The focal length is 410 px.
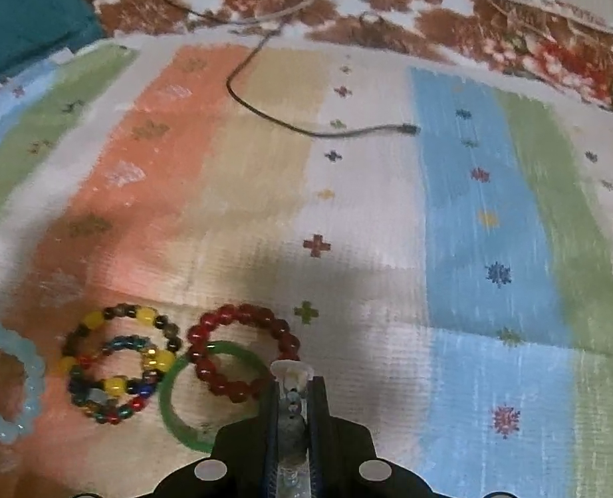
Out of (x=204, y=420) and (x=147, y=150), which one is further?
(x=147, y=150)

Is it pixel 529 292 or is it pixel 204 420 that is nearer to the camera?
pixel 204 420

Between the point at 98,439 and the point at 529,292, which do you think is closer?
the point at 98,439

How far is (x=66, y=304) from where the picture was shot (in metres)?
0.266

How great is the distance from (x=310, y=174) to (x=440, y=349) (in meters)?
0.187

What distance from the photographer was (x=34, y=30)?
1.723 ft

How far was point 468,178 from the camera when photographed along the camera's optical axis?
36.2 centimetres

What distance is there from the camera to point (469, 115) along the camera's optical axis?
43.7 centimetres

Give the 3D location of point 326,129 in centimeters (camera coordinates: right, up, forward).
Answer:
(2.0, 11.9, 39.8)

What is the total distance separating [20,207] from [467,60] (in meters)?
0.608

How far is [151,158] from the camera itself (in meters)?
0.366

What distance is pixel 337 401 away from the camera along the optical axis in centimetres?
23.1

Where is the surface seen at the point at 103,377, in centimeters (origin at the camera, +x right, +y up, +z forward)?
(-13.3, -8.1, 23.4)

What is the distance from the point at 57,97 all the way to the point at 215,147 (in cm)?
28.2

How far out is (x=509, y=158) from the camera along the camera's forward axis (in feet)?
1.285

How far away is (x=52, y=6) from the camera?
1.790 ft

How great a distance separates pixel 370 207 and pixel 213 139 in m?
0.168

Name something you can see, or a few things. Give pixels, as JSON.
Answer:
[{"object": "white-pink bead bracelet", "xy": [292, 426]}, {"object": "small multicolour bead bracelet", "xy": [122, 386]}]
